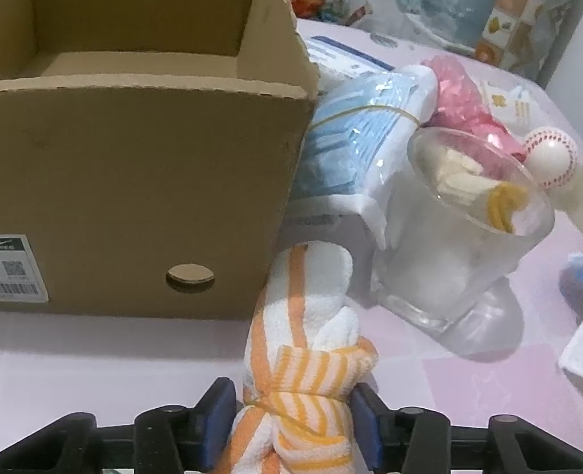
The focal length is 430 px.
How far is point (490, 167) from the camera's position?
0.701 feet

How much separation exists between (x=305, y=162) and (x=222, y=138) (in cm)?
9.6

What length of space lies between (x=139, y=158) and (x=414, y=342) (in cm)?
15.4

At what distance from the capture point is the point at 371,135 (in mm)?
208

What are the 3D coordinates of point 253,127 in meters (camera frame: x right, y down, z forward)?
(-0.011, -0.031, 0.118)

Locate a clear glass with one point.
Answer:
[463, 232]

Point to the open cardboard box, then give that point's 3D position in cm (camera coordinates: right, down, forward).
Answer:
(76, 154), at (-6.2, -2.6, 11.3)

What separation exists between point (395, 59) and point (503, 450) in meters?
0.50

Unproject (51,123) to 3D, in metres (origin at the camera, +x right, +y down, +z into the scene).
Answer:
(-0.066, -0.033, 0.103)

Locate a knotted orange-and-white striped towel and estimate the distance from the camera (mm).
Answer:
(304,371), 119 mm

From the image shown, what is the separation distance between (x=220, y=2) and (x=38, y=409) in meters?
0.35

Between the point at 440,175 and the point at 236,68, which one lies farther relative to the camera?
the point at 236,68

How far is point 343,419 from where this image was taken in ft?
0.38

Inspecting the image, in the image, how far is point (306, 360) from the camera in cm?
12.0

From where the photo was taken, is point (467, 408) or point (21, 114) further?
point (467, 408)

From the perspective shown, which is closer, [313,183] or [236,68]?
[313,183]

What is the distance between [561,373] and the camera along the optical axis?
0.21 m

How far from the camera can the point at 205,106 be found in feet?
0.36

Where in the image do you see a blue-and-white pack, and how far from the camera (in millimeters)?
(360, 135), 209 millimeters

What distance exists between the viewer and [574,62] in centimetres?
88.7

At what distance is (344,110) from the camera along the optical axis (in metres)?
0.23
